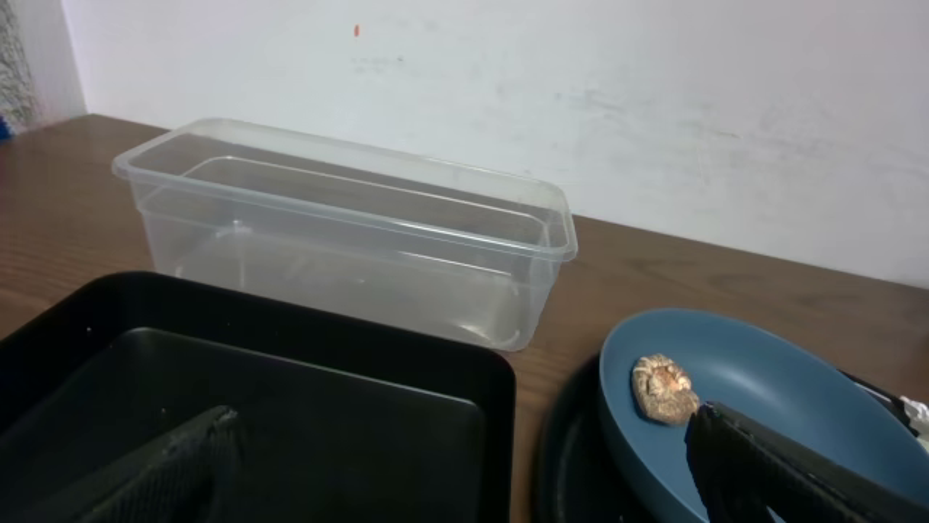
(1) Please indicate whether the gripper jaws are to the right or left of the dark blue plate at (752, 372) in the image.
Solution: left
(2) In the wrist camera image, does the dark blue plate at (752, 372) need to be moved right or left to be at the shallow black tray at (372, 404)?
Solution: left
